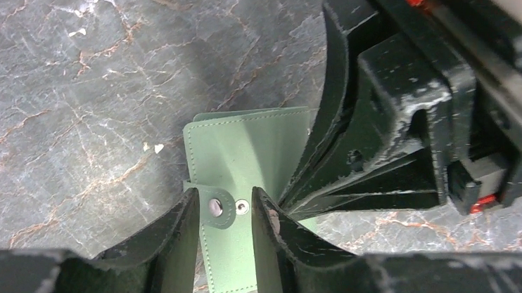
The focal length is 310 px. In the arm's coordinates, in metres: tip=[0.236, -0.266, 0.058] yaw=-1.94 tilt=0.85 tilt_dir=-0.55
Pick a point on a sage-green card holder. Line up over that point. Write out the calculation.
Sage-green card holder: pixel (245, 145)
Spot straight below the gripper: (219, 190)
Error right in the image ≈ 0.016 m
Error up in the image ≈ 0.023 m
Image right, in the arm's axes = (cos(yaw), sin(yaw)) = (cos(-1.94), sin(-1.94)) = (-0.361, -0.933)
Image up, in the arm's axes = (-sin(yaw), cos(yaw)) = (0.933, -0.361)
Move = error right × image right + error up × image up = 0.016 × (-0.361, -0.933) + 0.023 × (0.933, -0.361) = (0.016, -0.023) m
Target = tip + move = (0.236, -0.266) + (0.016, -0.023) = (0.252, -0.289) m
Length of the move = √(0.016² + (-0.023)²) = 0.028 m
Lined up already (within 0.02 m)? 0.028 ≥ 0.02, so no
